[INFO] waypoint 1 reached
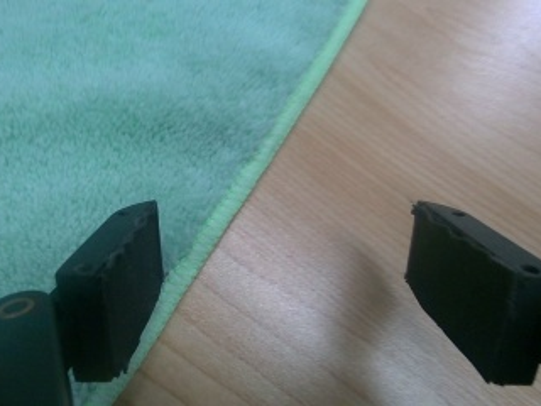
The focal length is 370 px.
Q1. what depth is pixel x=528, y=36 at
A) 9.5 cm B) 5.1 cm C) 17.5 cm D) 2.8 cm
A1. C

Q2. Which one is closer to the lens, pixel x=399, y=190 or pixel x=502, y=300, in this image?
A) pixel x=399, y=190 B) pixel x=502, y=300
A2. B

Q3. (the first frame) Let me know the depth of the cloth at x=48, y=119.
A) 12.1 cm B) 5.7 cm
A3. A

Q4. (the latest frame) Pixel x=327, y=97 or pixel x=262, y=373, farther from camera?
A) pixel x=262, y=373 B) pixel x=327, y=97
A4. B

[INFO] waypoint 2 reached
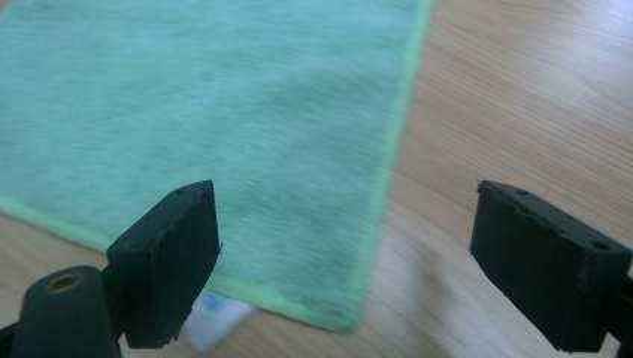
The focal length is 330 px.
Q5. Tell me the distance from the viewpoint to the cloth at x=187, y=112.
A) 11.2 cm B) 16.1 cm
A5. B

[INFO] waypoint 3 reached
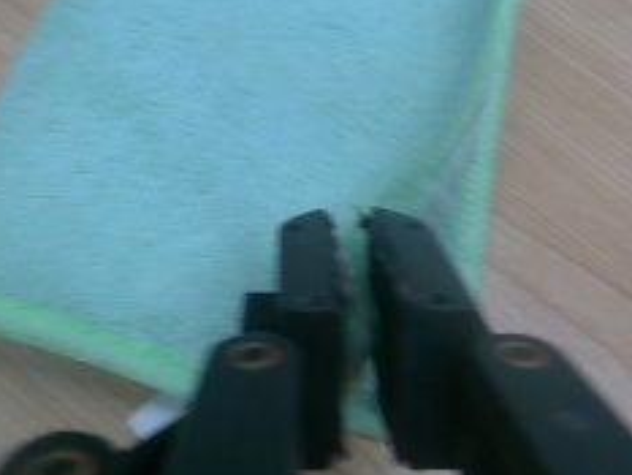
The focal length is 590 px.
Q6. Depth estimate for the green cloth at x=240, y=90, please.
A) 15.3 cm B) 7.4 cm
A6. A

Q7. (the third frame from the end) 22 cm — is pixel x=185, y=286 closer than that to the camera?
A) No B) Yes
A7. B

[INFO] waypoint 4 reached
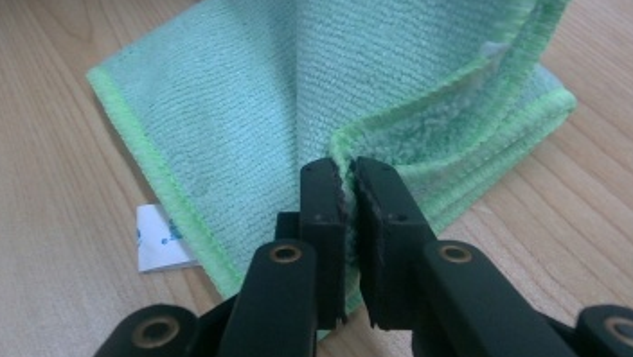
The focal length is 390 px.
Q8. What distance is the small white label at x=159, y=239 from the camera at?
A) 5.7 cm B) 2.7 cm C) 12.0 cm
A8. C

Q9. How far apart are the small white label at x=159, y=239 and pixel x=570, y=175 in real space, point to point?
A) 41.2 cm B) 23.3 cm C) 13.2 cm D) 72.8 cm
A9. C

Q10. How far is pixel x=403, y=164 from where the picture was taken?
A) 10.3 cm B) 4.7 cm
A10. A

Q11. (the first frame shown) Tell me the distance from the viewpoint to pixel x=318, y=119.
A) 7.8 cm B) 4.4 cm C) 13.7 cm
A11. C

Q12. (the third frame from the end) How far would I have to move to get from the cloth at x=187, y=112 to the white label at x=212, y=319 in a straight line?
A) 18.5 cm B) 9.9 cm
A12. B

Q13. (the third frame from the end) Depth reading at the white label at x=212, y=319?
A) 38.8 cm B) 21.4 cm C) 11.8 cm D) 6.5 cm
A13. C

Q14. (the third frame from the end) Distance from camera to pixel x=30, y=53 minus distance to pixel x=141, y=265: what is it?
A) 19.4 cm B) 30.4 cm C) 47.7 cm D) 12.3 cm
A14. D

